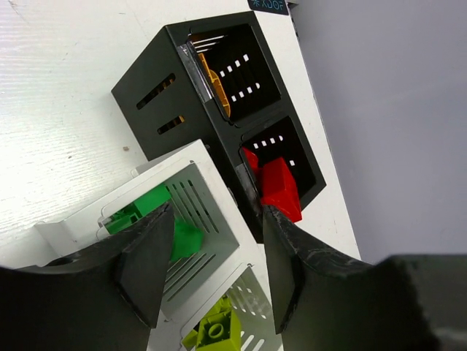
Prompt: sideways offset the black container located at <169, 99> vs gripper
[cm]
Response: The lateral offset of the black container located at <169, 99> from the gripper fingertips is 4 cm to the left.

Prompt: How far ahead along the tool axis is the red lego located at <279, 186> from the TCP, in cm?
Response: Measured along the approach axis, the fingertips are short of the red lego located at <279, 186> by 6 cm.

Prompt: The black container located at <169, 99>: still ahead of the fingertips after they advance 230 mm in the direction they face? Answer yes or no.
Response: no

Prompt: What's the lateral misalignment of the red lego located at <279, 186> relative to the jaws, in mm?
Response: The sideways correction needed to align the end effector with the red lego located at <279, 186> is 46 mm to the right.

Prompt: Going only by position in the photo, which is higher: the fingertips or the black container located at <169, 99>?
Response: The black container located at <169, 99> is higher in the photo.

